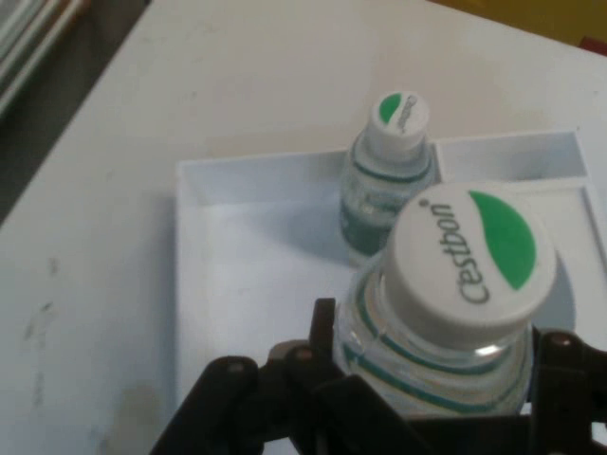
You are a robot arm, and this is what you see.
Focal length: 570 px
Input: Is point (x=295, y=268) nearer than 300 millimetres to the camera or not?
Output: Nope
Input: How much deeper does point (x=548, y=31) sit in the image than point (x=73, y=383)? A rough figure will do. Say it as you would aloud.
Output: One hundred thirty-three millimetres
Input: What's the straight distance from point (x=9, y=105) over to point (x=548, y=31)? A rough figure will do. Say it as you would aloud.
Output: Five hundred forty-seven millimetres
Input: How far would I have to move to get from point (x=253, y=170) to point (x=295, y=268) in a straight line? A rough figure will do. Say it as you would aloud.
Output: Ninety-one millimetres
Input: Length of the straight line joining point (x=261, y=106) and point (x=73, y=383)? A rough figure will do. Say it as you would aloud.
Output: Two hundred eighty-nine millimetres
